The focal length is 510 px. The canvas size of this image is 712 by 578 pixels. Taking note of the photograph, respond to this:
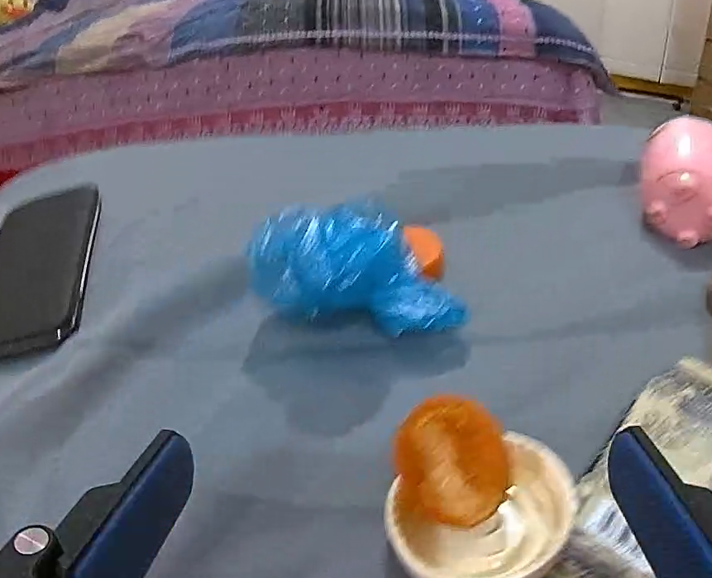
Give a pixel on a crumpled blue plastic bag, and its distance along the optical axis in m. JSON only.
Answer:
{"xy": [347, 271], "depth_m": 0.213}

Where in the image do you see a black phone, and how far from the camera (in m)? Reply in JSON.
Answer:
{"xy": [29, 275], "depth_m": 0.261}

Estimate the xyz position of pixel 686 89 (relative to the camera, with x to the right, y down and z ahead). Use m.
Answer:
(1.910, -1.184, 2.368)

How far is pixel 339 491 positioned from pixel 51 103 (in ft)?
4.230

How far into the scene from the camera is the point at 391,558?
0.155 metres

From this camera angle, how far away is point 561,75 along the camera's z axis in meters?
1.059

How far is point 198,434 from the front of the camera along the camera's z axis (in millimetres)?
197

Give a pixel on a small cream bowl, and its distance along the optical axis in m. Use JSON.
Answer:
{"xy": [481, 552], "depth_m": 0.141}

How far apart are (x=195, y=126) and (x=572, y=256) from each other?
1.057m

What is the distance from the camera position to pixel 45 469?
17.7 centimetres

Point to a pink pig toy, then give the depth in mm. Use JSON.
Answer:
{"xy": [692, 180], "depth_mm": 269}

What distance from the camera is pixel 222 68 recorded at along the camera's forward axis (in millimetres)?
1060

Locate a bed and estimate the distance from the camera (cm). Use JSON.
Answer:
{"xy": [248, 73], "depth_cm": 107.0}

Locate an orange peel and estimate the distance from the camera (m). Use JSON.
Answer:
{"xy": [452, 461], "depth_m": 0.148}

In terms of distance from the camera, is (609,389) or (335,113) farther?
(335,113)

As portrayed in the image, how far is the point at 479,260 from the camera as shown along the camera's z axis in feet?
0.938

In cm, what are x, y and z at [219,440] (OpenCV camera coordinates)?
(-5.5, 6.0, 19.4)

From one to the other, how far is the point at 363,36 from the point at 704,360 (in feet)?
3.354

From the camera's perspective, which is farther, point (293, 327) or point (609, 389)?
point (293, 327)

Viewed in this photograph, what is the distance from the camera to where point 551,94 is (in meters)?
1.089

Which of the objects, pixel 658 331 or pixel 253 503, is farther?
pixel 658 331

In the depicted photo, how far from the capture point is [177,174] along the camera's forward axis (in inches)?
14.43

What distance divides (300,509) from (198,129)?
3.707 ft
